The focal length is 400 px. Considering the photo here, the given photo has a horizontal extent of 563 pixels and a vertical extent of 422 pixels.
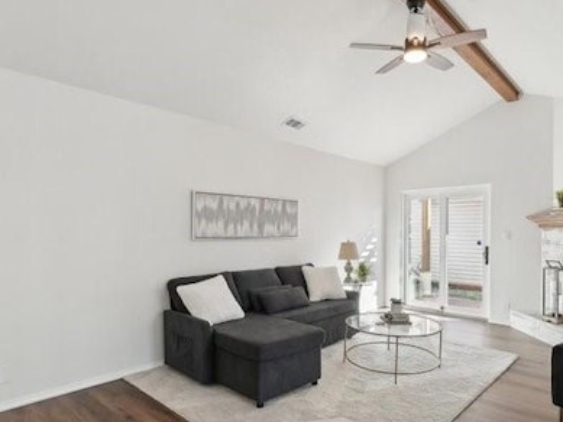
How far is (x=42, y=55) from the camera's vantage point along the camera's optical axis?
322cm

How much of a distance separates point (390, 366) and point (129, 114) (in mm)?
3478

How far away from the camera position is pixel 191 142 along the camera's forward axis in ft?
14.4

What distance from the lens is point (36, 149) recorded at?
341 centimetres

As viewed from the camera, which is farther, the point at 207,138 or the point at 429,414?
the point at 207,138

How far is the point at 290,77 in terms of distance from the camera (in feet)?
13.1

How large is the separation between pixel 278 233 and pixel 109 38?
2.83 m

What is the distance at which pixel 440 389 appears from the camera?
3166mm

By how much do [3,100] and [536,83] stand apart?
211 inches

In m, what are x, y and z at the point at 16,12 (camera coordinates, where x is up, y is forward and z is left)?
(1.27, 2.82, 1.68)

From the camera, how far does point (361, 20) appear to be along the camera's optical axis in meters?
3.45

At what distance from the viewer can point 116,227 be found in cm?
380

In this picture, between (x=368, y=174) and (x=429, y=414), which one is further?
(x=368, y=174)

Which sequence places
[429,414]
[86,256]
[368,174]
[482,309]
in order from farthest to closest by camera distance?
[368,174] → [482,309] → [86,256] → [429,414]

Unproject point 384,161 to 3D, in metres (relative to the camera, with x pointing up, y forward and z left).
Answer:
(0.85, 6.72, -1.81)

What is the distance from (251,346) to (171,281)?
1376 mm

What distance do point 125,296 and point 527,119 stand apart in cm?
537

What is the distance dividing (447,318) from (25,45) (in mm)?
5883

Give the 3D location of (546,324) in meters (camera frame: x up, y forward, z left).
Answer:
(-1.36, 4.36, -3.17)

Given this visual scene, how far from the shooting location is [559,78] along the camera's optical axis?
4.20m

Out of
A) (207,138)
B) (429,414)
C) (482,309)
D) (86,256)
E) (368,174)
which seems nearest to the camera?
(429,414)

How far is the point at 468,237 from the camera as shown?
19.3 feet

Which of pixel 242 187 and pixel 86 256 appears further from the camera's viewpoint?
pixel 242 187
